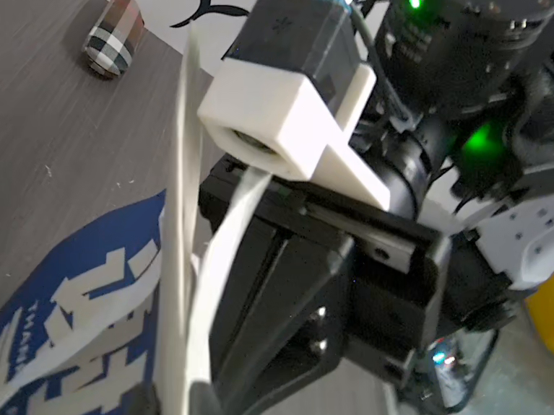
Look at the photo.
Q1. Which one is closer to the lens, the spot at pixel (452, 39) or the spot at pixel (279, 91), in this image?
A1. the spot at pixel (279, 91)

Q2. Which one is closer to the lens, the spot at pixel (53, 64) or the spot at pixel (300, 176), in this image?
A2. the spot at pixel (300, 176)

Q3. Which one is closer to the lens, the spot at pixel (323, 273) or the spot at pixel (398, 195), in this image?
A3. the spot at pixel (323, 273)

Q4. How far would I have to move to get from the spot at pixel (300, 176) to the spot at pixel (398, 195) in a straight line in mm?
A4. 87 millimeters

